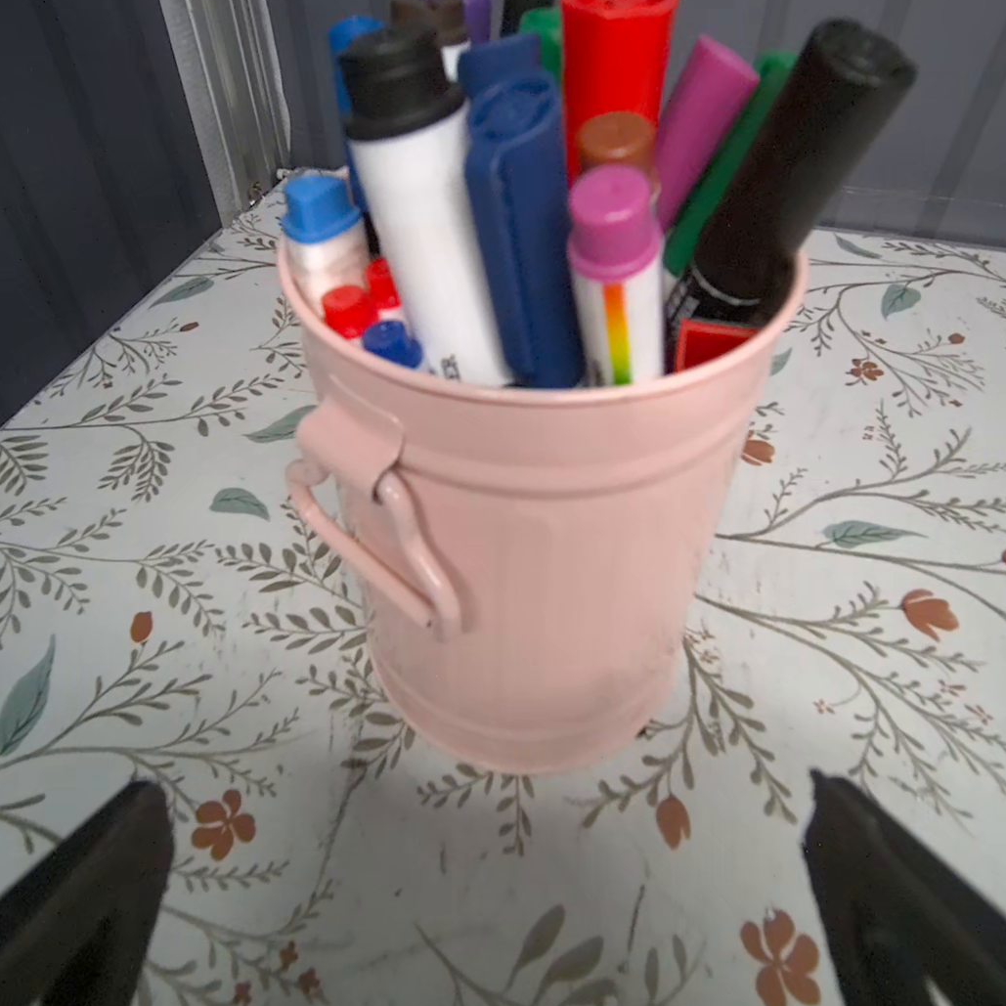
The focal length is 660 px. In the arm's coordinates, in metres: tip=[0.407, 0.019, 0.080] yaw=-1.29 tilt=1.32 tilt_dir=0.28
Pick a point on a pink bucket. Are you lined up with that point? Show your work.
Pink bucket: at (539, 565)
Where the gripper would land if lowered straight down: (478, 945)
Error right in the picture ~ 0.010 m
Error up in the picture ~ 0.030 m
Picture right, in the arm's axes = (cos(yaw), sin(yaw)) = (cos(-1.29), sin(-1.29)) = (0.277, -0.961)
Picture up, in the arm's axes = (-sin(yaw), cos(yaw)) = (0.961, 0.277)
Move = error right * picture right + error up * picture up = 0.010 * (0.277, -0.961) + 0.030 * (0.961, 0.277) = (0.032, -0.001) m
New position = tip + move = (0.407, 0.019) + (0.032, -0.001) = (0.439, 0.018) m
Distance to move = sqrt(0.032**2 + (-0.001)**2) = 0.032 m
Lined up (within 0.02 m)? 0.032 >= 0.02, so no
